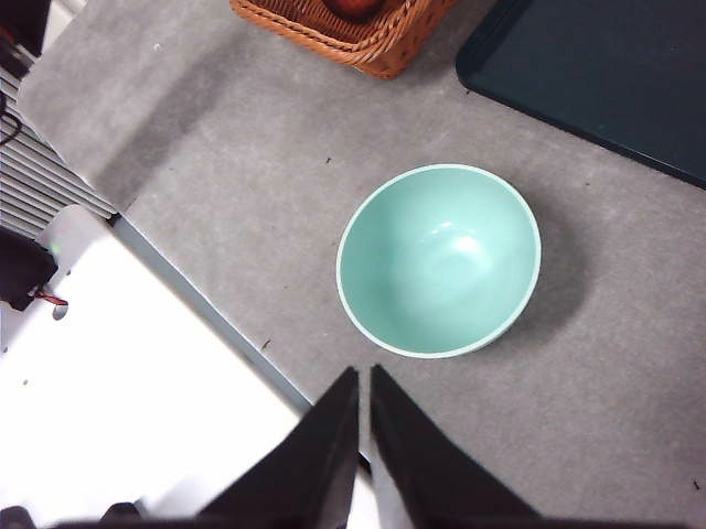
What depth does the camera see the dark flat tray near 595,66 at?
34.8 centimeters.
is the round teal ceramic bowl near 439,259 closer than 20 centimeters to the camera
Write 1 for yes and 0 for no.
0
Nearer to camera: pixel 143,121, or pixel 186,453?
Pixel 186,453.
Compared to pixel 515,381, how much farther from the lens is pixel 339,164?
10.7 centimeters.
